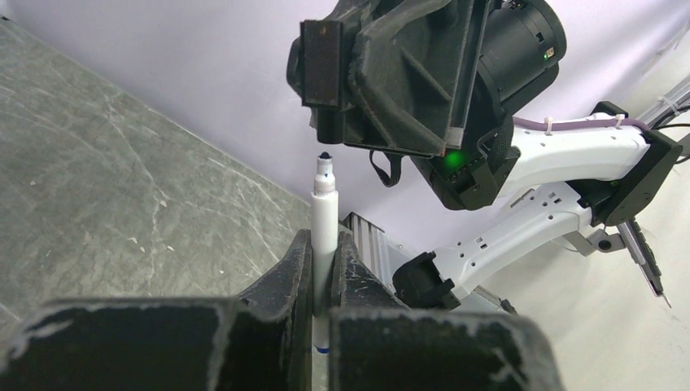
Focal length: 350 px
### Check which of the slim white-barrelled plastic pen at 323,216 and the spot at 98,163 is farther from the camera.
spot at 98,163

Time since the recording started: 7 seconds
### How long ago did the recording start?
7 seconds

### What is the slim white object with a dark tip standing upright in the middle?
A marker pen

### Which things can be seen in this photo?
The photo shows a white and black robot arm, dark gripper fingers, an uncapped white marker, a grey veined surface and a pale wall.

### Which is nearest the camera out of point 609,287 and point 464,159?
point 464,159

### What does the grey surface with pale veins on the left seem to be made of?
It seems to be made of stone or a marble-look material.

